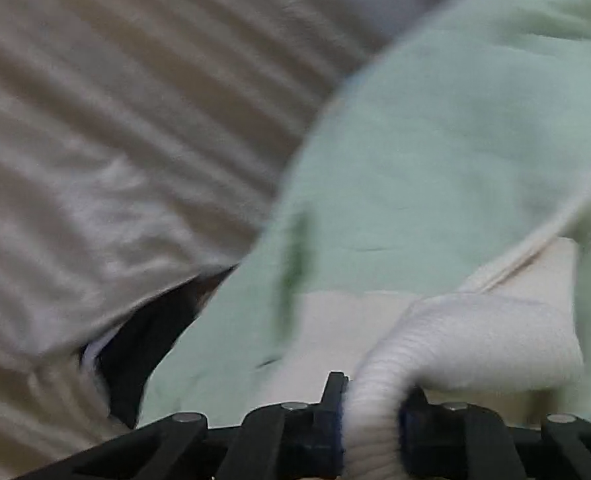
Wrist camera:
Q: Find the distance between the spot at pixel [207, 338] and the beige pleated curtain at [2, 88]. I need it in millimeters.
A: Approx. 850 mm
Q: I want to know how far the beige pleated curtain at [2, 88] is from the camera. I need it in millimeters.
A: Approx. 994 mm
Q: distance from camera to the spot at pixel [551, 154]? I need it in millimeters.
A: Approx. 268 mm
Q: which is nearer, the spot at pixel [16, 209] or the spot at pixel [342, 57]
A: The spot at pixel [16, 209]
Q: Of the spot at pixel [92, 340] and the spot at pixel [535, 134], which has the smaller depth?
A: The spot at pixel [535, 134]
